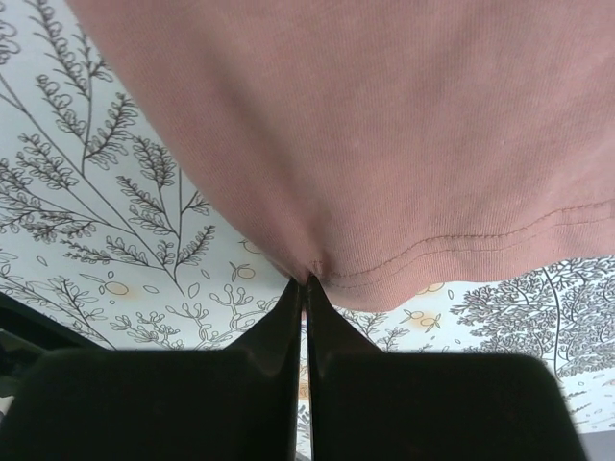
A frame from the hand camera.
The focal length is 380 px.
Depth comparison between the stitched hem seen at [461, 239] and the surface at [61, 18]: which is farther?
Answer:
The stitched hem seen at [461, 239]
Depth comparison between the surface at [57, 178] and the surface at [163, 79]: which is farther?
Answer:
The surface at [57, 178]
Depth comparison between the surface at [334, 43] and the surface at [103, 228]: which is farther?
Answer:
The surface at [103, 228]
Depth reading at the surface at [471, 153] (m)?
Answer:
0.109 m
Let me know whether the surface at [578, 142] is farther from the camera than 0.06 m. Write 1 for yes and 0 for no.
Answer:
1
